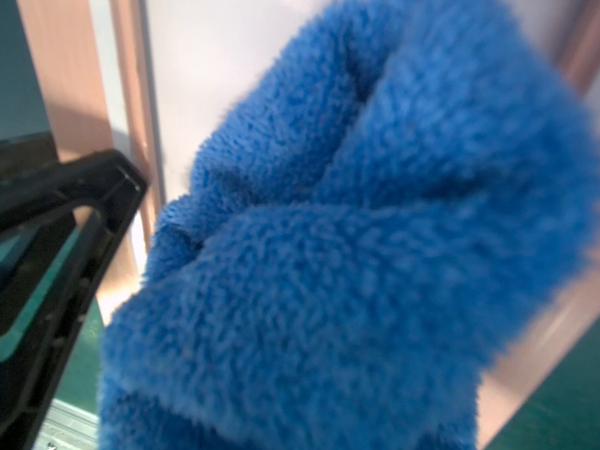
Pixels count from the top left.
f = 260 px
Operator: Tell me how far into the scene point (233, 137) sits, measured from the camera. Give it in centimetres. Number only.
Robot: 7
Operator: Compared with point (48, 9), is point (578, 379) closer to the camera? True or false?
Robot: False
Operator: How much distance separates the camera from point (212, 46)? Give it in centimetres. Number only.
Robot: 7
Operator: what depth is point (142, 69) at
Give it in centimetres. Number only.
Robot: 7
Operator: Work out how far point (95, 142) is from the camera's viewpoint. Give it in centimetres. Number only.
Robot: 7
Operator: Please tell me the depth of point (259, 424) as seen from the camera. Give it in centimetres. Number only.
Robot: 4
